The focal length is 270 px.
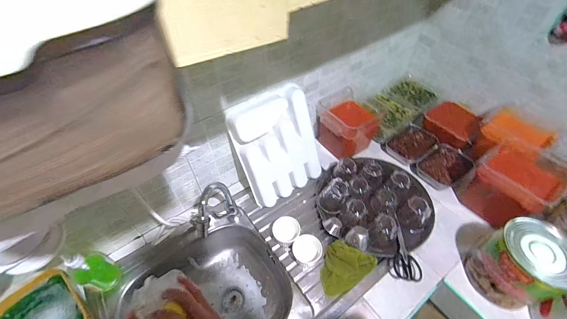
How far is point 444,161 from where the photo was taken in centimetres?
93.9

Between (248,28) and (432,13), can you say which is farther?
(432,13)

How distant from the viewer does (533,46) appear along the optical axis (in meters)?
0.820

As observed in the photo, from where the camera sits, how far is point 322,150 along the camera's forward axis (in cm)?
97.9

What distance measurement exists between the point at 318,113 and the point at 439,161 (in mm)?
440

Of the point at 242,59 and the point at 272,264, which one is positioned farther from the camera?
the point at 272,264

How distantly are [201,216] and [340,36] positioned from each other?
620 millimetres

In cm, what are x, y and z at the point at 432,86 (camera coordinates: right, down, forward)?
(61.0, -30.1, 110.6)

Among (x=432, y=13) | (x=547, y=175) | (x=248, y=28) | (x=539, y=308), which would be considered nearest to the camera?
(x=248, y=28)

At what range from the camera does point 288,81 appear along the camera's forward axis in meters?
0.770

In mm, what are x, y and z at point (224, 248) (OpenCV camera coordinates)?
(-195, 293, 892)

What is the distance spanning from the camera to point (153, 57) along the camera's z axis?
0.460 feet

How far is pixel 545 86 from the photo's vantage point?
83.5 centimetres

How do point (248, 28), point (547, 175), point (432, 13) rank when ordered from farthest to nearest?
point (432, 13), point (547, 175), point (248, 28)

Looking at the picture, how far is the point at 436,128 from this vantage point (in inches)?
39.72

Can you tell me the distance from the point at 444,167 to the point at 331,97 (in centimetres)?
45.0

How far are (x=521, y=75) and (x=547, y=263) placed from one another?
1.967 ft

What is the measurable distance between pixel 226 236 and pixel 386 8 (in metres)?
0.861

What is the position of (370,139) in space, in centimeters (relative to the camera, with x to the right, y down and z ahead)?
(31.4, -7.3, 97.6)

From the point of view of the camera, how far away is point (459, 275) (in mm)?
714

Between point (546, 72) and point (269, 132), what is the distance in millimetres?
853

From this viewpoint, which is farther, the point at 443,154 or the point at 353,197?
the point at 443,154

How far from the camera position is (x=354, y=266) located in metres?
0.695
